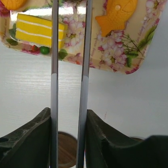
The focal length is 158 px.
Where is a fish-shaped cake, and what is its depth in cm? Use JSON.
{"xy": [116, 15], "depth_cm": 19.8}
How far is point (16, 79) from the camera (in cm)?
26.9
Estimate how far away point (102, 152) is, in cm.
6.8
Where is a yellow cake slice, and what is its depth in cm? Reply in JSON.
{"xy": [40, 30], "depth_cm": 20.5}
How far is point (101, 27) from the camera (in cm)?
21.2
